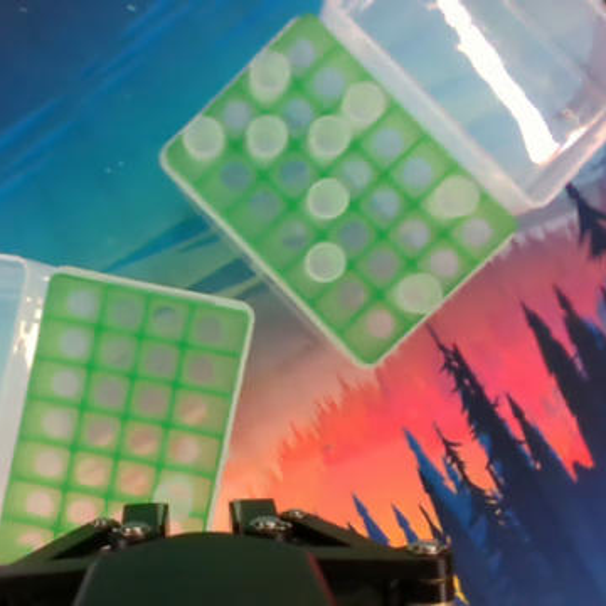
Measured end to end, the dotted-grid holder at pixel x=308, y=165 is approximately 12 centimeters.
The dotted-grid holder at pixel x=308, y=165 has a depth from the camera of 30 centimeters.
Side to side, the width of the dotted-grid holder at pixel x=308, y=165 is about 8 centimeters.
